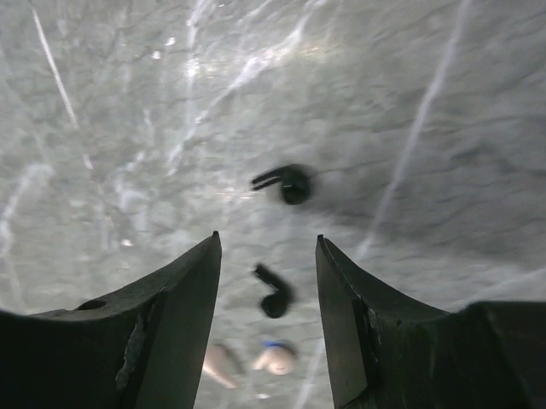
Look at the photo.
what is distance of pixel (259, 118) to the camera 157 mm
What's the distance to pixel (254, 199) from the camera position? 175 mm
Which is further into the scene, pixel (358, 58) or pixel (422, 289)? pixel (422, 289)
